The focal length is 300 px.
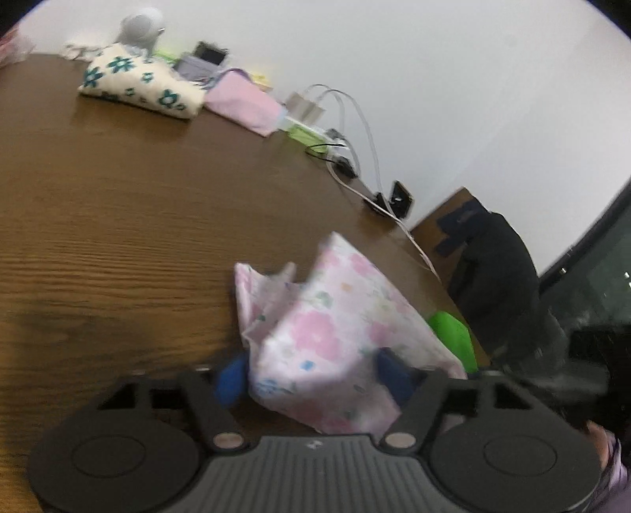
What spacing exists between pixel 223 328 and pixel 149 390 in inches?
4.49

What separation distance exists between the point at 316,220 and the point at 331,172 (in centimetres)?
24.6

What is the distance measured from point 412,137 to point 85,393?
44.91 inches

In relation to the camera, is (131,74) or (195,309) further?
(131,74)

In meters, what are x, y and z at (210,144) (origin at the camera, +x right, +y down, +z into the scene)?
(-0.159, -0.211, 0.375)

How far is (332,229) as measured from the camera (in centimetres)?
39.5

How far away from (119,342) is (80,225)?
0.110m

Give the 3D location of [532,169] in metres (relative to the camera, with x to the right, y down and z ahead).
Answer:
(0.927, -0.498, 0.912)

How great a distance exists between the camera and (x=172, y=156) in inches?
11.82

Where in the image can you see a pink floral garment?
(335, 316)

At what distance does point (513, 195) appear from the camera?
0.992 metres

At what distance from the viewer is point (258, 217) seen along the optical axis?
307 millimetres

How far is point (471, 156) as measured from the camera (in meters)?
1.097

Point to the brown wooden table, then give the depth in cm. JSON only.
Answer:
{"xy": [118, 205], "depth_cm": 20.5}

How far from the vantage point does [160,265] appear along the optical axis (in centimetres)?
19.3

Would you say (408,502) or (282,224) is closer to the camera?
(408,502)

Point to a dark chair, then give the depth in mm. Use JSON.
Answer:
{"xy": [497, 272], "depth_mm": 746}

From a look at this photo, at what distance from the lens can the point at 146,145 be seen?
0.286 metres

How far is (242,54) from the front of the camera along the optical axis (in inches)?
21.81
